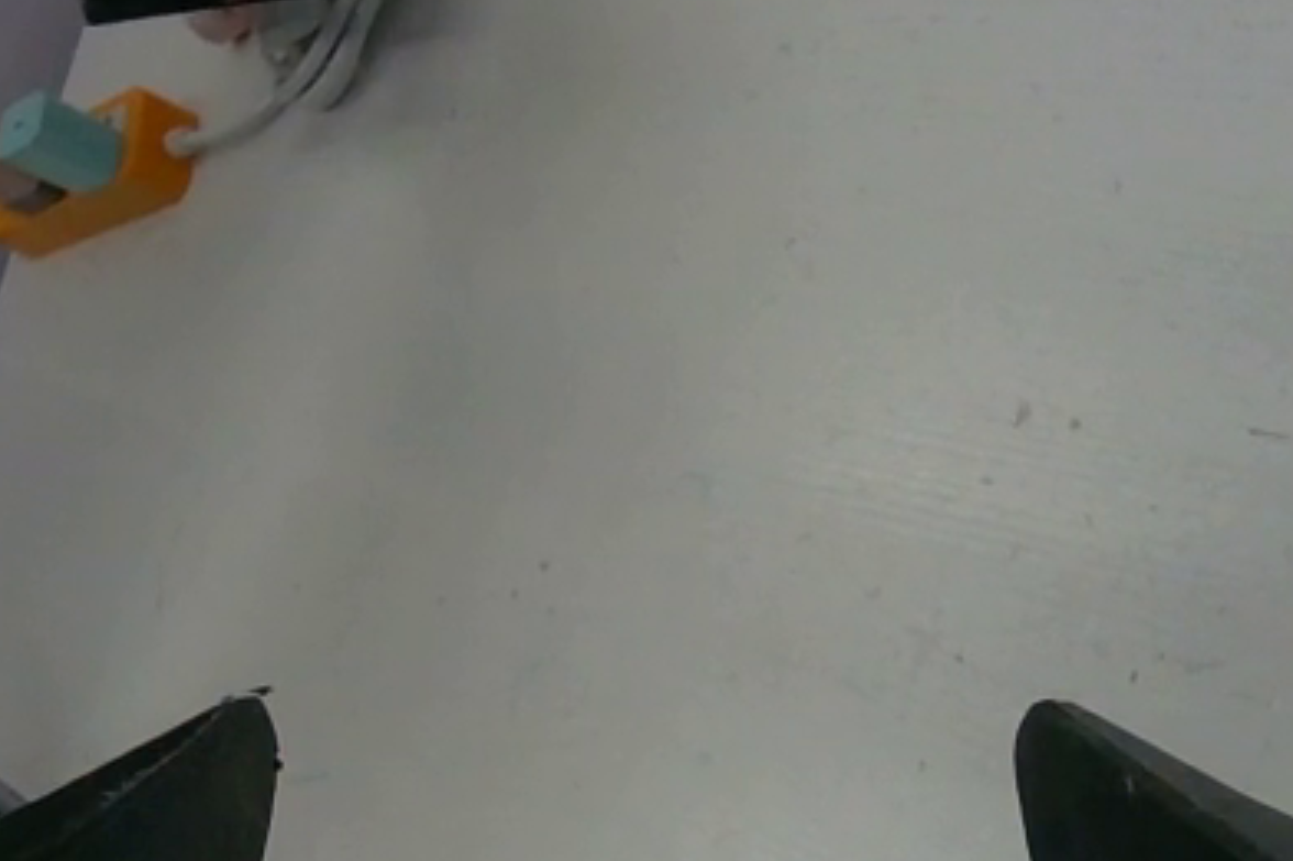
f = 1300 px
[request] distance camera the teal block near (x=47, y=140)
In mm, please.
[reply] 596 millimeters.
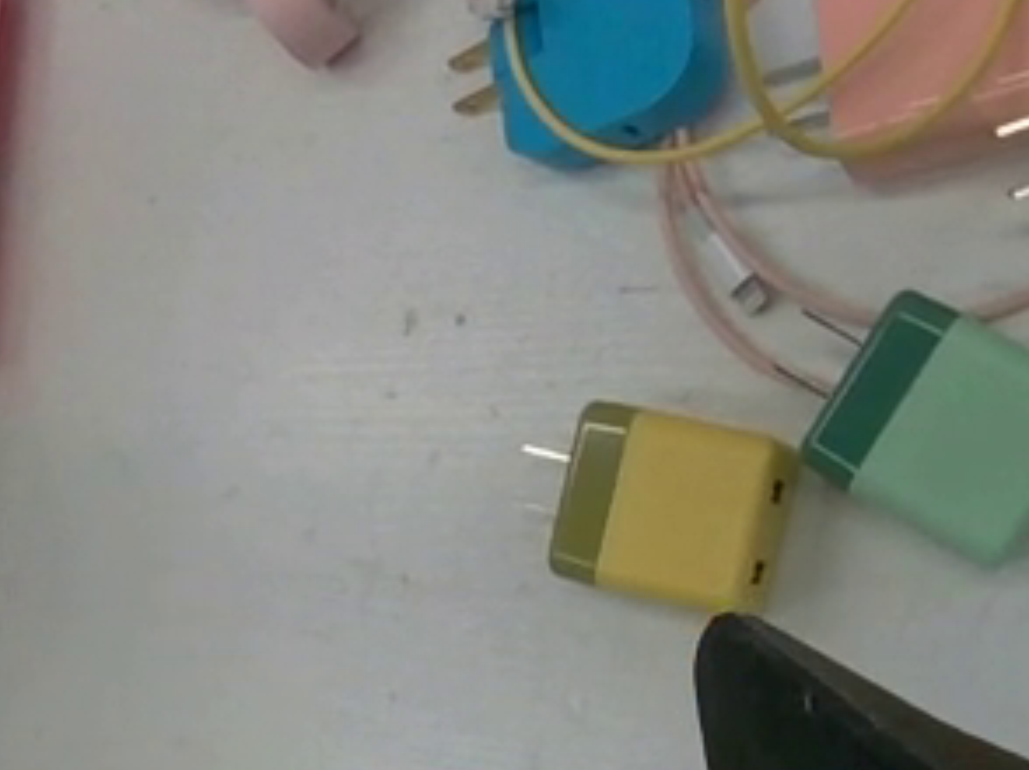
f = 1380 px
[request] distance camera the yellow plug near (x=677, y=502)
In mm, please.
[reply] 294 millimeters.
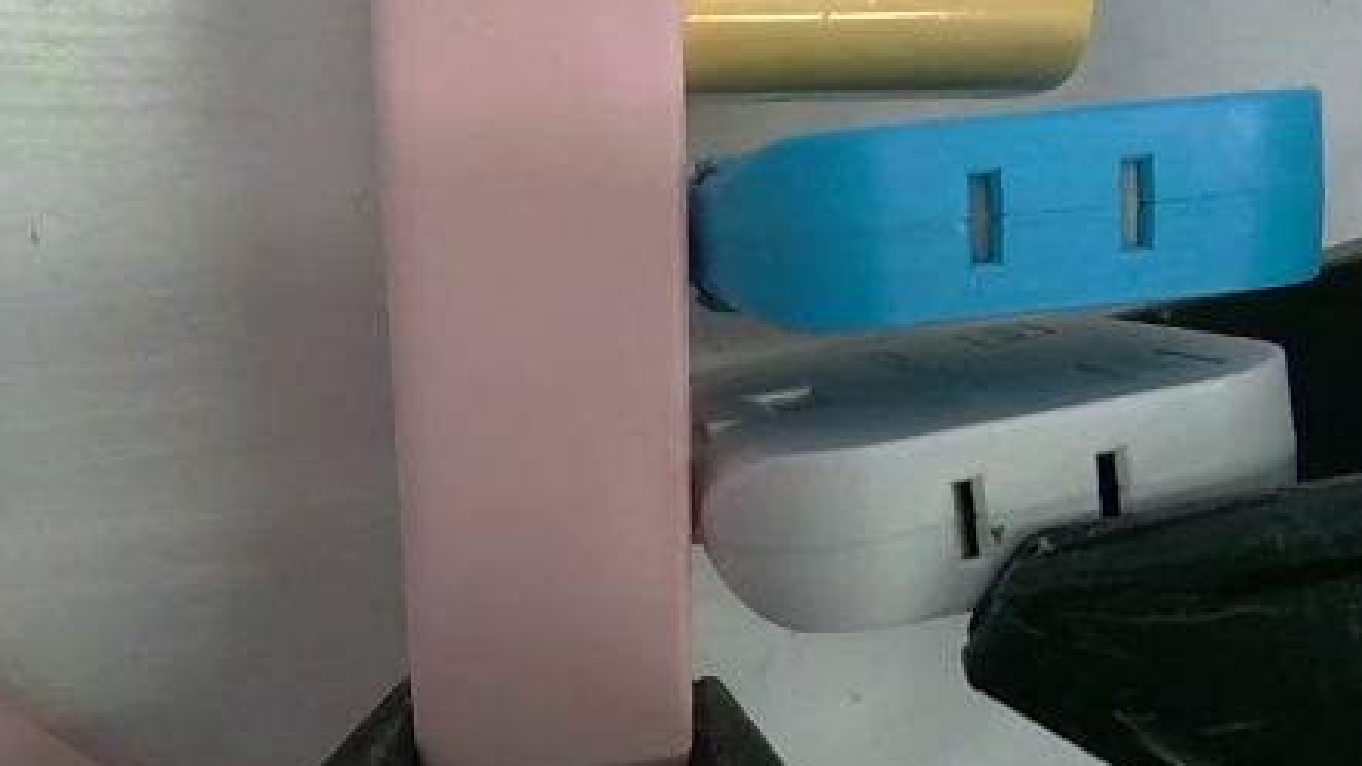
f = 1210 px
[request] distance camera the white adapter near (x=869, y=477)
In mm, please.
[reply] 100 millimeters.
